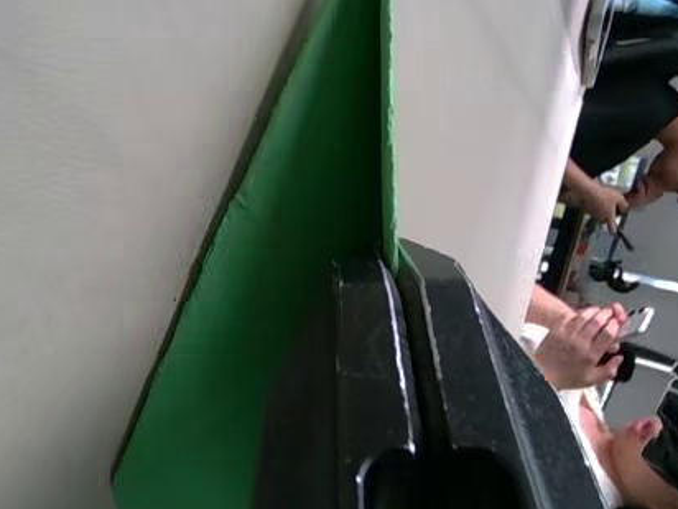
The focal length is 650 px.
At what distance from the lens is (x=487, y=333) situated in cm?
7.1

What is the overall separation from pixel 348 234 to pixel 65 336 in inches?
1.59

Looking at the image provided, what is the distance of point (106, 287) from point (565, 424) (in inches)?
1.99

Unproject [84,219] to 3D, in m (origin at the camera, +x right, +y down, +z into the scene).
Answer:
(-0.026, -0.004, 0.066)

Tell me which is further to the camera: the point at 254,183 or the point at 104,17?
the point at 254,183

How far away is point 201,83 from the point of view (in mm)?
75

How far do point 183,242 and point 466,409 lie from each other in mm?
40

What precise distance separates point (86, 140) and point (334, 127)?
3.8 cm

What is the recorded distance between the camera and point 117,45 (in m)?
0.063

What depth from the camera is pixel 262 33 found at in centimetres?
8.2

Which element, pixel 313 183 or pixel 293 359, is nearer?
pixel 293 359

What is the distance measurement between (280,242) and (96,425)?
3.3cm

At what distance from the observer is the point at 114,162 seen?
67 mm

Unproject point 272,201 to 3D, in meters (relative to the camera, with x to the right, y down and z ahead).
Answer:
(-0.009, -0.007, 0.089)

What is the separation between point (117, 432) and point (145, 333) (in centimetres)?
1.3

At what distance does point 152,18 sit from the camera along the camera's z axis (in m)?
0.066

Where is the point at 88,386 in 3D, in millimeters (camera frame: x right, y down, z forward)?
(-29, 15, 74)

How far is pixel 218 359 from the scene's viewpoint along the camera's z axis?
86mm

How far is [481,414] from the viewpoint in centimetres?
6.2

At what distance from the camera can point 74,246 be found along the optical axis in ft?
0.217

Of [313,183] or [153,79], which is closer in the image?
[153,79]
